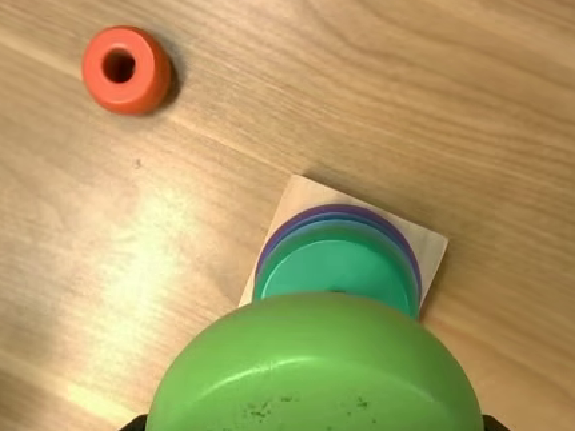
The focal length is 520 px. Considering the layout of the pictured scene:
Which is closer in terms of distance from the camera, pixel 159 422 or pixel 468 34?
pixel 159 422

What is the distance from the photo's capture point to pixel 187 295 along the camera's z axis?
11.11 inches

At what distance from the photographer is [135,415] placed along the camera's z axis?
286mm

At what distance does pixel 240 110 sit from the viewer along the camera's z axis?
27.7cm

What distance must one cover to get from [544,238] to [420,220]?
65 millimetres

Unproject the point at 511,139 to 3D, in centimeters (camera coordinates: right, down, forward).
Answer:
(11.4, -3.9, 26.1)

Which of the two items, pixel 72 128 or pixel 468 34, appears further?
pixel 72 128

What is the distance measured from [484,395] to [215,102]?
0.211m

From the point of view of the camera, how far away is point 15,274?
0.293 meters

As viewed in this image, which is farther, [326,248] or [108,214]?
[108,214]

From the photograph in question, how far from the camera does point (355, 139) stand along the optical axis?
0.270 meters

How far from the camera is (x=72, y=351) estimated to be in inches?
11.41

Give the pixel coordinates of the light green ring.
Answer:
(311, 359)

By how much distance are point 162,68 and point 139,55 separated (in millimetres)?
12

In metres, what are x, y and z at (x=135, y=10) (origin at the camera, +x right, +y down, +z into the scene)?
(-0.079, -0.107, 0.282)

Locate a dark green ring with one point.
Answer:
[344, 266]

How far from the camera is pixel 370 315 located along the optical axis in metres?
0.079

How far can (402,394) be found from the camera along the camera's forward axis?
7.1 cm

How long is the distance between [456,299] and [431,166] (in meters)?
0.071
